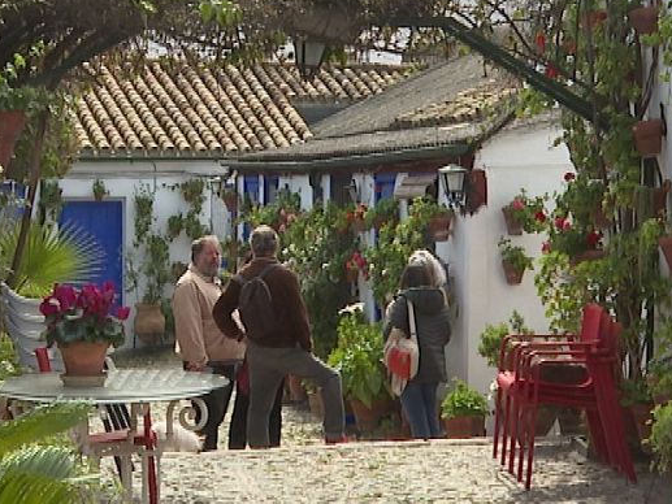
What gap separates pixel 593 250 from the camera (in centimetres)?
1111

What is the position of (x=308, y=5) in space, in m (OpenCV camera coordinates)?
(-0.17, -1.54, 10.67)

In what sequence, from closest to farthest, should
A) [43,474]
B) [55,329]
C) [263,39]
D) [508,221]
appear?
[43,474] < [55,329] < [263,39] < [508,221]

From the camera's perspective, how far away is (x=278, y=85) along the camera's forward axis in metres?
25.5

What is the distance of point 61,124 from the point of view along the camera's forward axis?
10021 millimetres

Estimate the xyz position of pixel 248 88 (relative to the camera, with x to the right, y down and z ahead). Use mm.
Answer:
(-1299, -2438, 25493)

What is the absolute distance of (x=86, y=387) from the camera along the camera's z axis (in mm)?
7565

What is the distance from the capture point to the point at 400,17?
10910mm

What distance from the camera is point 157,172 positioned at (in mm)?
24120

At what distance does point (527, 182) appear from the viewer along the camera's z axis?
1551 cm

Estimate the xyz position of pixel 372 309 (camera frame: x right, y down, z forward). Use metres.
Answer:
(0.38, 0.60, 17.89)

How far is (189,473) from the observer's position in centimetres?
1050

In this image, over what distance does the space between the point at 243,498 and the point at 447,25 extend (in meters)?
3.33

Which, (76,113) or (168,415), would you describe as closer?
(168,415)

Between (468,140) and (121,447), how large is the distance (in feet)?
26.7

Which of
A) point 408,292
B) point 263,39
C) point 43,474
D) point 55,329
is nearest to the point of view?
point 43,474

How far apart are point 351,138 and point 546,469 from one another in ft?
32.4

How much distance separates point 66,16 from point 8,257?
1620 millimetres

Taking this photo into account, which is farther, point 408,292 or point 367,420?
point 367,420

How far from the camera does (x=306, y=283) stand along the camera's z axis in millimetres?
18999

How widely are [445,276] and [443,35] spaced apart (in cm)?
379

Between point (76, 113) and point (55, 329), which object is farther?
point (76, 113)

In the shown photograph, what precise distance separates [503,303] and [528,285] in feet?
0.97
